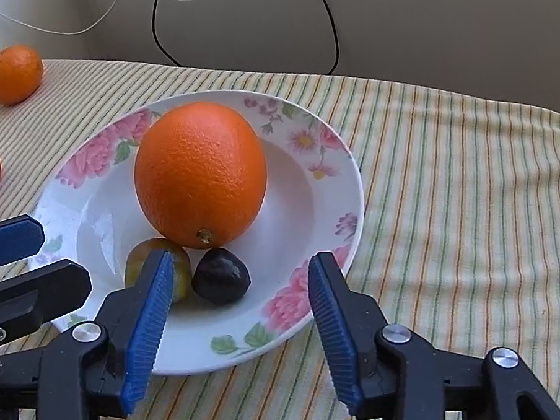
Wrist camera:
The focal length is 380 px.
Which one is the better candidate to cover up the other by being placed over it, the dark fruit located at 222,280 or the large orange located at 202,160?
The large orange.
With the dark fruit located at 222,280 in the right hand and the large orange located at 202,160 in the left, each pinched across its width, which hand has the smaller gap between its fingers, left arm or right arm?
Right arm.
